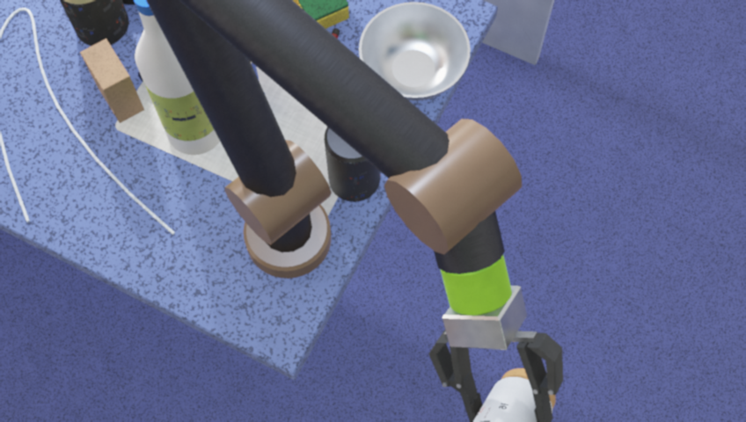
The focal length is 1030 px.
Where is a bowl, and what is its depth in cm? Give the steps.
Pixel: (416, 48)
Edges: (378, 13), (457, 80)
Apparent size = sqrt((457 - 378)^2 + (80 - 13)^2) = 104 px
Real size: about 13.7 cm
Depth = focal length * real size / apparent size = 1030 * 13.7 / 104 = 135.7 cm
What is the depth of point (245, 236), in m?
1.249
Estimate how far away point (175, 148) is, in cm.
132.8
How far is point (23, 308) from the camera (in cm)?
188.7
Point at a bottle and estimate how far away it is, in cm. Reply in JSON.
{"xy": [171, 90], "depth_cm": 117.4}
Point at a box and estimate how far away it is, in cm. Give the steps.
Pixel: (113, 80)
Edges: (93, 44), (132, 116)
Apparent size = sqrt((132 - 93)^2 + (116 - 44)^2) = 82 px
Real size: about 10.7 cm
Depth = focal length * real size / apparent size = 1030 * 10.7 / 82 = 134.4 cm
